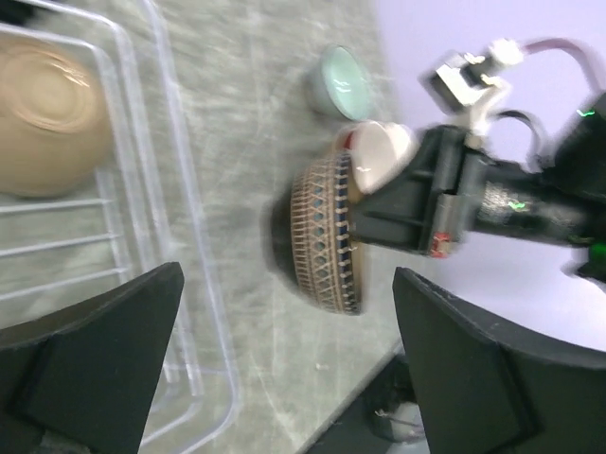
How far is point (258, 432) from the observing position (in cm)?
41.3

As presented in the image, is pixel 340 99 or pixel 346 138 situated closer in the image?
pixel 346 138

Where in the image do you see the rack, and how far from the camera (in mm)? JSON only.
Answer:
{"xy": [141, 189], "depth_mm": 349}

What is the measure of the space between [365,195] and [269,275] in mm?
197

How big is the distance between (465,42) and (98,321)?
0.798m

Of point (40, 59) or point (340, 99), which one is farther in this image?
point (340, 99)

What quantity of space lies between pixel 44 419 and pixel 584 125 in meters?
0.312

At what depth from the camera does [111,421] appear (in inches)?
3.79

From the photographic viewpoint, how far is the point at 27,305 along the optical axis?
10.76 inches

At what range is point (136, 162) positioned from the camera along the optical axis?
1.147ft

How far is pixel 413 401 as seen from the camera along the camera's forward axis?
0.628 m

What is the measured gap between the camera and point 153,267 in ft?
1.145

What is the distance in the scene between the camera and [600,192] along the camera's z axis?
9.94 inches

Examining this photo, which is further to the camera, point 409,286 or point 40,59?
point 40,59

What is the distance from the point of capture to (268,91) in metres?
0.495

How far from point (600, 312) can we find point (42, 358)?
2.815ft

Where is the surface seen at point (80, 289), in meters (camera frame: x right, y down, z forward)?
(-0.181, 0.050, 0.300)

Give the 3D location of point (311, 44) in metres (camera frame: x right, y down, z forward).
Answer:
(0.016, -0.292, 0.582)
